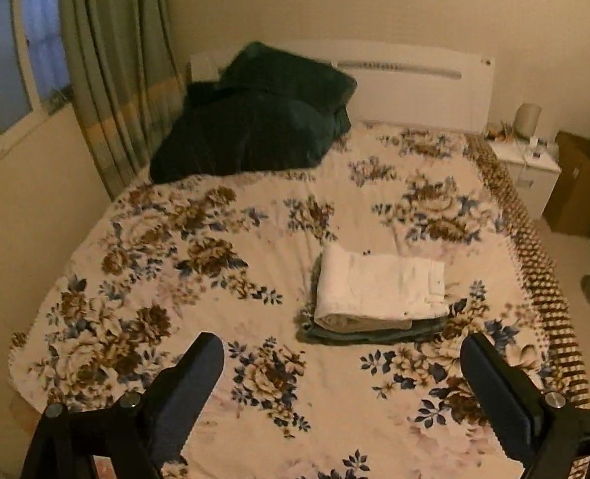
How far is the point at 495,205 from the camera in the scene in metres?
0.980

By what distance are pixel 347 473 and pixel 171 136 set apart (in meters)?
1.456

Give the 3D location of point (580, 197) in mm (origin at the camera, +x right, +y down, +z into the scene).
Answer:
(1823, -284, 1348)

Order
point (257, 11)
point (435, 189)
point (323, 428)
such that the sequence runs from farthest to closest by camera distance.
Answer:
point (257, 11) > point (435, 189) > point (323, 428)

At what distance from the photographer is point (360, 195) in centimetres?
106.7

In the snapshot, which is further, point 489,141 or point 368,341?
point 489,141

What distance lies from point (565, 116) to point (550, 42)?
56.1 centimetres

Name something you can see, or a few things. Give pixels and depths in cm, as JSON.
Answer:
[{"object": "bed", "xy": [217, 308], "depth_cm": 77.1}]

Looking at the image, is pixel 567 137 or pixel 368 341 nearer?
pixel 368 341

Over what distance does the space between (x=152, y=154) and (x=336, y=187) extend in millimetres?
1109

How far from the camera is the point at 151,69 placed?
58.28 inches

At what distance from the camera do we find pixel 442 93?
1.559m

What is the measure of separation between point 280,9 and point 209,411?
1945 millimetres

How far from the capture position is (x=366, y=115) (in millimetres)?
1761

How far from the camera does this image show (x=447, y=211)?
3.188ft

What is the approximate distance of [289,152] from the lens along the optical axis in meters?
1.209

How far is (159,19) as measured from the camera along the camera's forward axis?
1.394 metres

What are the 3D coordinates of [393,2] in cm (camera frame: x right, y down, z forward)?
(50.2, -135.6, 131.2)
